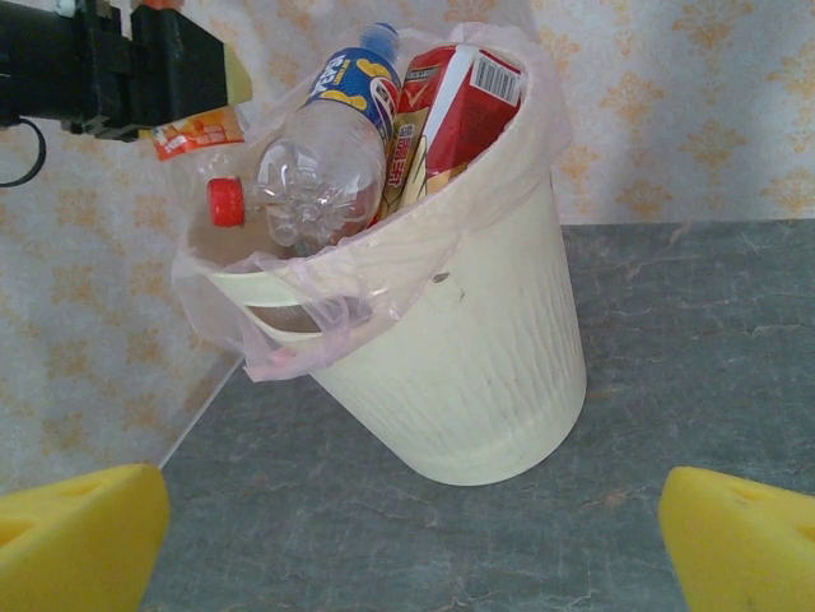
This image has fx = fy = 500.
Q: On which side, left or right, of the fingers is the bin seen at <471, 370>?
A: right
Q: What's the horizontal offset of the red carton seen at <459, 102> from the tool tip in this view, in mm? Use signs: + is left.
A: -25
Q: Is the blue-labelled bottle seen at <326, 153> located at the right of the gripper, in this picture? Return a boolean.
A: false
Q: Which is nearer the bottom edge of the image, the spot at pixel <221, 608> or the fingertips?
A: the spot at pixel <221, 608>
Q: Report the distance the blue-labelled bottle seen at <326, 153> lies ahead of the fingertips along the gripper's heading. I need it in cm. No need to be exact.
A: 18
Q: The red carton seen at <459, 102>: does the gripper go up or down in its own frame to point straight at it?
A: up
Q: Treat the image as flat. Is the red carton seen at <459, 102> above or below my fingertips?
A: above
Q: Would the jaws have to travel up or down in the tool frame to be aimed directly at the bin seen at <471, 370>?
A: down
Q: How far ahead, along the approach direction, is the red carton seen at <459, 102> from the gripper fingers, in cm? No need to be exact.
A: 23
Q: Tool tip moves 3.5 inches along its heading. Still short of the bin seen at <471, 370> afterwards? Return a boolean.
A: true
